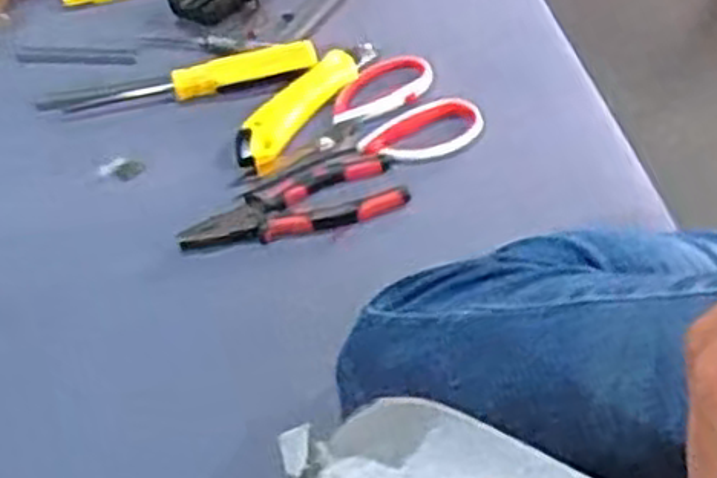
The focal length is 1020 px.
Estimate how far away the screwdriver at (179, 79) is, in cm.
80.7
